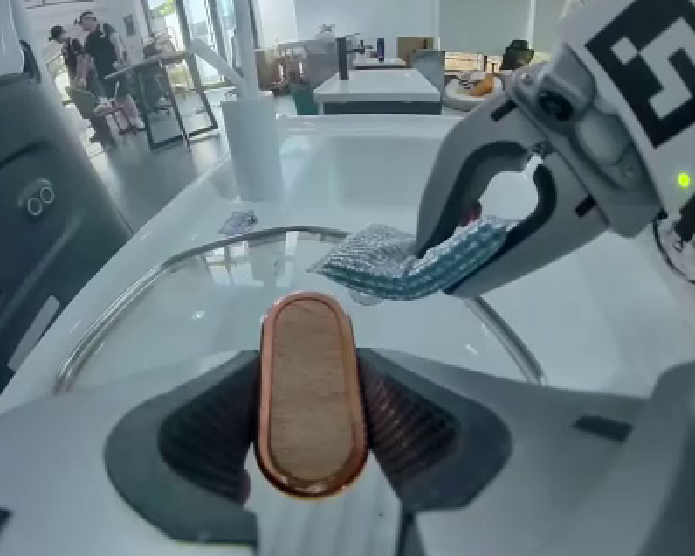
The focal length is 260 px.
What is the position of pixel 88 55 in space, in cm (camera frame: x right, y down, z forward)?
(-332.0, -271.5, 152.9)

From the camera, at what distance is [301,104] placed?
217.0 cm

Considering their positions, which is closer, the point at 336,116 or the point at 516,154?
the point at 516,154

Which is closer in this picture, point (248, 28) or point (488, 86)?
point (248, 28)

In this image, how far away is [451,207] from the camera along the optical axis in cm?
15.2

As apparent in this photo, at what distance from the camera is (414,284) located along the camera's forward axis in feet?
0.47

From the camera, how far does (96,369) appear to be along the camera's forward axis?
4.92 inches

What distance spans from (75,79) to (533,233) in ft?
14.63

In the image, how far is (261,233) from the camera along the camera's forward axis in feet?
0.73

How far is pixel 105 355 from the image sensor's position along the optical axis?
0.13 meters

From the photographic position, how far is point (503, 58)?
3146mm

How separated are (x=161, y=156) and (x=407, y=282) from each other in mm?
2708

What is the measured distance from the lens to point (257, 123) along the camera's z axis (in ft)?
0.69

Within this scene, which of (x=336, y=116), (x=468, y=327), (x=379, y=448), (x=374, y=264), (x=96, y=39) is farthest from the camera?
(x=96, y=39)

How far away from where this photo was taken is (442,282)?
139 mm

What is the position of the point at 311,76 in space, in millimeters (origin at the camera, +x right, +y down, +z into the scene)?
(-457, -3013, 3141)

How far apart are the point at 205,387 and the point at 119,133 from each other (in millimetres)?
4210

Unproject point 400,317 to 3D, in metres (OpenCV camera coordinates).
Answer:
(0.038, 0.028, 0.191)

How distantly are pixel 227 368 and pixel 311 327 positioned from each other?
1.43 inches

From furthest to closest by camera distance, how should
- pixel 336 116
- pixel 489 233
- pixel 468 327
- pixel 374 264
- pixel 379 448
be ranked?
pixel 336 116 > pixel 468 327 > pixel 374 264 > pixel 489 233 > pixel 379 448

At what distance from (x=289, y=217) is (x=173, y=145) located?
107.06 inches

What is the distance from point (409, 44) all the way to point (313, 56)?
1.57 meters
